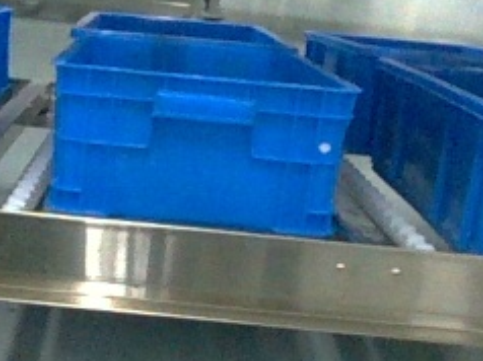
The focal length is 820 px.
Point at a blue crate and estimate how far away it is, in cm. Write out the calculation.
Pixel: (179, 130)
Edges: (56, 118), (339, 145)
Span in the image = sqrt((339 - 56)^2 + (145 - 118)^2) = 284 px
Real span: about 29.3 cm
Depth = focal length * real span / span in the image = 820 * 29.3 / 284 = 84.6 cm
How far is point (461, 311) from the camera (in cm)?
86.4
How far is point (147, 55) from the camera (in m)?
1.226
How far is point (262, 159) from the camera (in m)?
0.855
